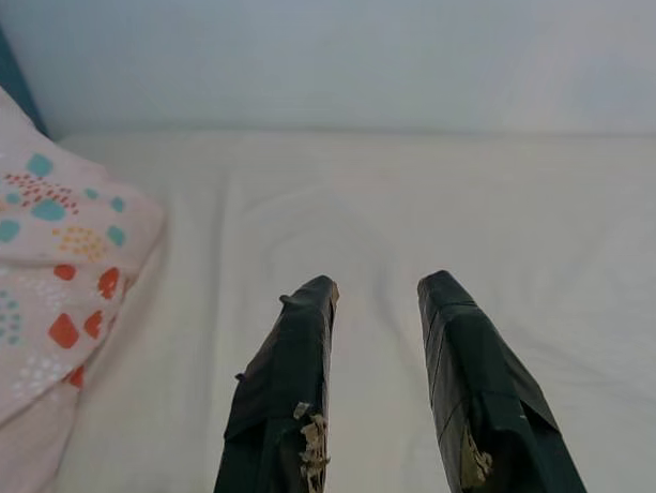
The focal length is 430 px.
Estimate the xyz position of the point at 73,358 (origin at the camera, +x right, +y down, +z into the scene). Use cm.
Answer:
(-22.7, 10.0, 38.8)

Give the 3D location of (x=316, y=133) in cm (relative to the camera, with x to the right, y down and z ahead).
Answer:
(-2.4, -22.6, 86.7)

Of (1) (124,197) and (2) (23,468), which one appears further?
(1) (124,197)

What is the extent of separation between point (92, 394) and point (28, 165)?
0.813ft

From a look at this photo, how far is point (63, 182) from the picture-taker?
46.3 centimetres

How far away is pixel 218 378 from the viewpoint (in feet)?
1.499

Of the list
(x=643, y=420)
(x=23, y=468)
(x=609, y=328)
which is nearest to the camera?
(x=23, y=468)

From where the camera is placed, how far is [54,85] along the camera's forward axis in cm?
80.2

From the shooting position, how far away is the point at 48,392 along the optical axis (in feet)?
1.188

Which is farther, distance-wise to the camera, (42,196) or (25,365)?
(42,196)

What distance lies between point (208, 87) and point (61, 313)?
0.547m

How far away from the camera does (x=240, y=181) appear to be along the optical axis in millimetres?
747

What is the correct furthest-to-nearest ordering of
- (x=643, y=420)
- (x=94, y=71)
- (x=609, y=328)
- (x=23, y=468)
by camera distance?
1. (x=94, y=71)
2. (x=609, y=328)
3. (x=643, y=420)
4. (x=23, y=468)

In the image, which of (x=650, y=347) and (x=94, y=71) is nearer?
(x=650, y=347)

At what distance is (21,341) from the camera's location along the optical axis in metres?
0.350

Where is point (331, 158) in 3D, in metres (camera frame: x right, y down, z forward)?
(0.006, -0.164, 0.805)

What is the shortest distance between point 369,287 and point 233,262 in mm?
189

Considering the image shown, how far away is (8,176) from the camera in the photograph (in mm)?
427

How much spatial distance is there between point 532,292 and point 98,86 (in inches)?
32.01

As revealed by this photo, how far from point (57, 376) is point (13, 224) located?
145mm

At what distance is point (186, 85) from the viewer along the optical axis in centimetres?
80.2

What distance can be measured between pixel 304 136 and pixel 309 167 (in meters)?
0.111

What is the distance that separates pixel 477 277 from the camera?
55.8 centimetres
